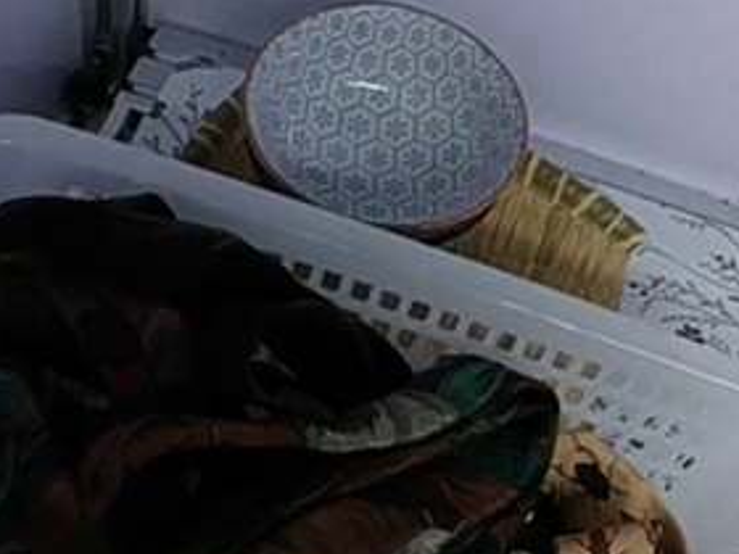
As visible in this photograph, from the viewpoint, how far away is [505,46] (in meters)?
0.47

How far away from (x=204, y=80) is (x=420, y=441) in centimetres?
27.8

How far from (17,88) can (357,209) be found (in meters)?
0.18

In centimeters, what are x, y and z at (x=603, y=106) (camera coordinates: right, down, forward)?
(12.9, -9.6, 48.5)

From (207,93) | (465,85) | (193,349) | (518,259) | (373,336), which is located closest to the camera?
(193,349)

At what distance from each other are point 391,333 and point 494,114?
11.9 centimetres

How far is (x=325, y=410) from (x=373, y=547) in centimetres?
5.2

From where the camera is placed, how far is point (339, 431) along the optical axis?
24.5 cm

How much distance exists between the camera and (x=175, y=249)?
25.3 cm

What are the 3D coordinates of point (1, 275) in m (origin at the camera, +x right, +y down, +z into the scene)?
(-0.109, 0.000, 0.251)

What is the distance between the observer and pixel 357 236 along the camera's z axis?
293 mm

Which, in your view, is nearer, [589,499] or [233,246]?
[233,246]

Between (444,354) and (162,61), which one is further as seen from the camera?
(162,61)

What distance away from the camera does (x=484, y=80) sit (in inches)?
14.94

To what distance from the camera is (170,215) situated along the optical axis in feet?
0.94

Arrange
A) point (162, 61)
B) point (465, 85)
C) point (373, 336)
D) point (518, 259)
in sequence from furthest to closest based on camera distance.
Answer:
point (162, 61)
point (518, 259)
point (465, 85)
point (373, 336)

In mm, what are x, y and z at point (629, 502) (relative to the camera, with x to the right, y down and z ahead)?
(92, 81, 305)

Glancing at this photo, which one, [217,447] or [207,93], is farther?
[207,93]

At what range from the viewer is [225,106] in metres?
0.40

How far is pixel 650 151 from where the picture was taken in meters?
0.50

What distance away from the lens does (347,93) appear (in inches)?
15.69

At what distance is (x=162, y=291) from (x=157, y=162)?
0.06m

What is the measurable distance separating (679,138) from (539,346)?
246 mm
